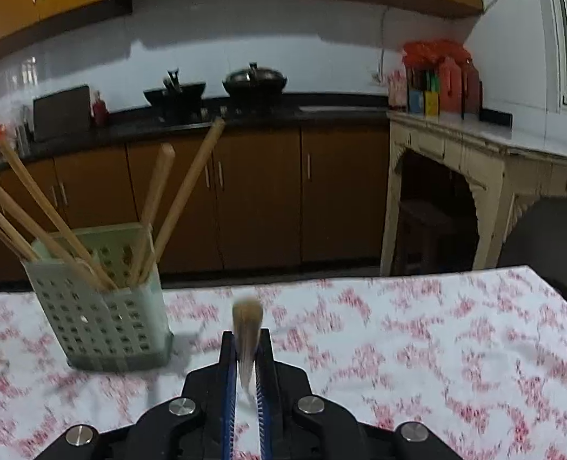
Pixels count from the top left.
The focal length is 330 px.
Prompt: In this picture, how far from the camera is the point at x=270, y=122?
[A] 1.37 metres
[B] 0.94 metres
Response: A

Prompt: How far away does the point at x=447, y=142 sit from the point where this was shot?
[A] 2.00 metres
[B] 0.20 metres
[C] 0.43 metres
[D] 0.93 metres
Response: D

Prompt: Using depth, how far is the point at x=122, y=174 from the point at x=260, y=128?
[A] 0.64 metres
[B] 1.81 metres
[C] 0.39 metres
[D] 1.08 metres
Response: A

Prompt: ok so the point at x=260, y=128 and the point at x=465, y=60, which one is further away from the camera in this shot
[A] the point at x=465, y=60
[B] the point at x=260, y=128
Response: A

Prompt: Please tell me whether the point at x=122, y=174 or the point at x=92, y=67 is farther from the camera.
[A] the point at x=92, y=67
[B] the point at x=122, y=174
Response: A

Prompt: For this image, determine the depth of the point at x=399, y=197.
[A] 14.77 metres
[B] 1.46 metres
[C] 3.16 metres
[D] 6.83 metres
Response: B

